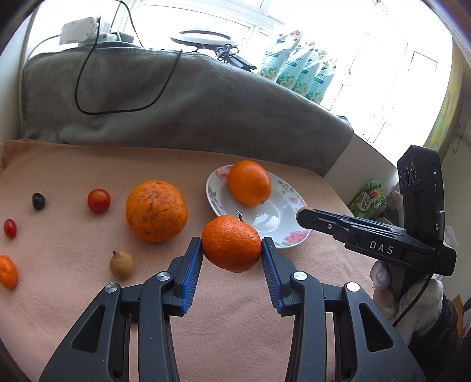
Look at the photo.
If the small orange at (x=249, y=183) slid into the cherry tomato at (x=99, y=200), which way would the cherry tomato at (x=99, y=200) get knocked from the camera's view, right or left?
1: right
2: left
2

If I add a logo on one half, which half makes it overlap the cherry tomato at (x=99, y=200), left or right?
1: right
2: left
2

